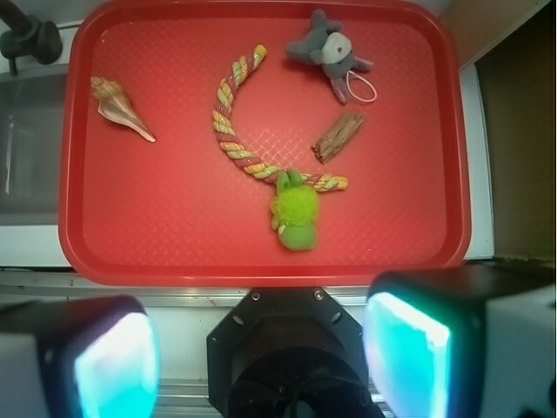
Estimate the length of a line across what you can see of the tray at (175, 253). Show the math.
Physical span ~ 40.3 cm
Edge pixels: (63, 143), (464, 143)
Span in pixels = 464 - 63 = 401 px
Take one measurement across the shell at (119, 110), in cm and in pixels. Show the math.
Physical span ~ 2.6 cm
Edge pixels: (108, 119), (130, 104)
Span in pixels = sqrt((130 - 108)**2 + (119 - 104)**2) = 27 px
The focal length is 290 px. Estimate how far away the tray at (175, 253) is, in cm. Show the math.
Distance = focal length * physical span / span in pixels = 290 * 40.3 / 401 = 29.1 cm
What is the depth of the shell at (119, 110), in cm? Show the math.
Distance = focal length * physical span / span in pixels = 290 * 2.6 / 27 = 27.9 cm
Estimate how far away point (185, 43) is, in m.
0.291
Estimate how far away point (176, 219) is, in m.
0.281
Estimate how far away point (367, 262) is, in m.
0.283
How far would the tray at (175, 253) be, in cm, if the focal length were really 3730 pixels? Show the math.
Distance = focal length * physical span / span in pixels = 3730 * 40.3 / 401 = 374.9 cm
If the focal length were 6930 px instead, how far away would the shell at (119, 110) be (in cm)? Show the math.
Distance = focal length * physical span / span in pixels = 6930 * 2.6 / 27 = 667.3 cm
